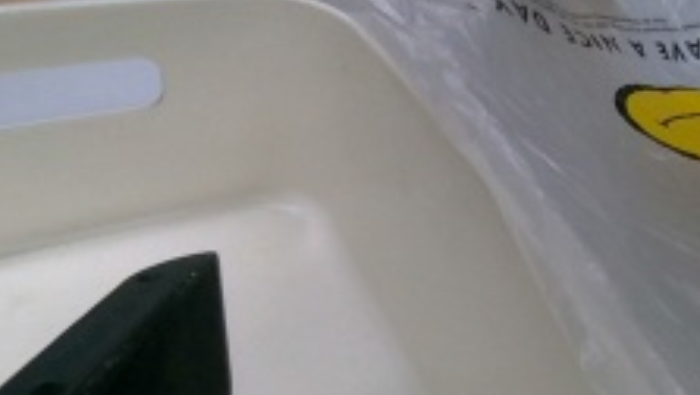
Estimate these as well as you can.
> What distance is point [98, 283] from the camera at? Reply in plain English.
The estimated depth of point [98, 283] from the camera is 10.5 inches.
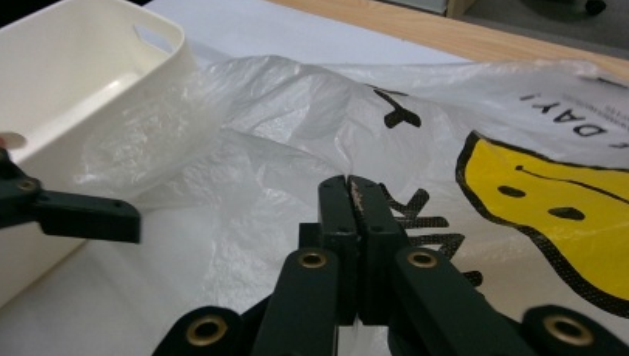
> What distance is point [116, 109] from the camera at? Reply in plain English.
The estimated depth of point [116, 109] from the camera is 8.7 inches.
